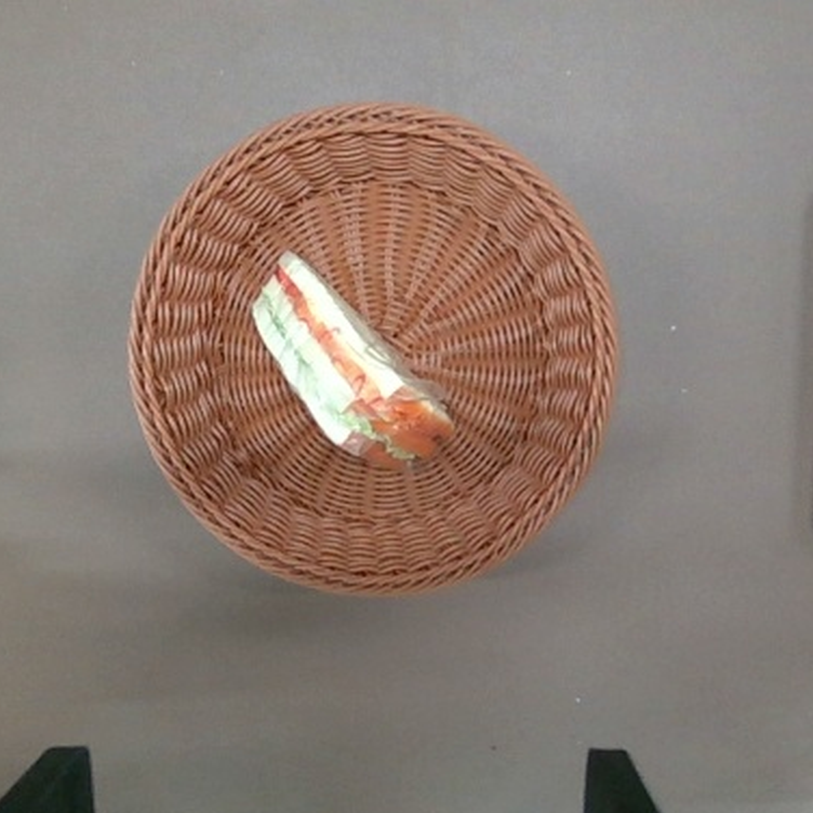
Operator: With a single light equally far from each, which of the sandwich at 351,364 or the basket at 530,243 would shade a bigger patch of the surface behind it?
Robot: The basket.
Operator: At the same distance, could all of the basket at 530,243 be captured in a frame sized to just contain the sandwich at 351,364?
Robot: No.
